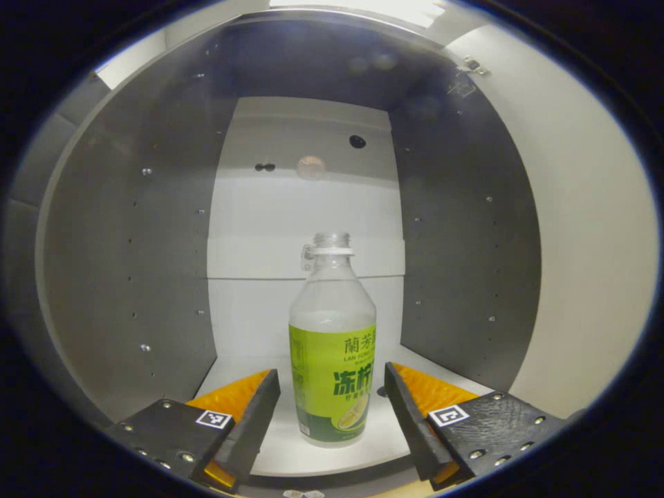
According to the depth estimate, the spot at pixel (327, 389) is 4.8 inches from the camera.
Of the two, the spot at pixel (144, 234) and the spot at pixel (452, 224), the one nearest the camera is the spot at pixel (144, 234).
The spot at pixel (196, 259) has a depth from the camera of 10.9 inches.
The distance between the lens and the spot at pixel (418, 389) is 3.8 inches.
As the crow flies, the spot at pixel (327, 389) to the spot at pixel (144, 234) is 8.0 inches.
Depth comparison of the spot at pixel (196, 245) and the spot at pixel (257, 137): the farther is the spot at pixel (257, 137).
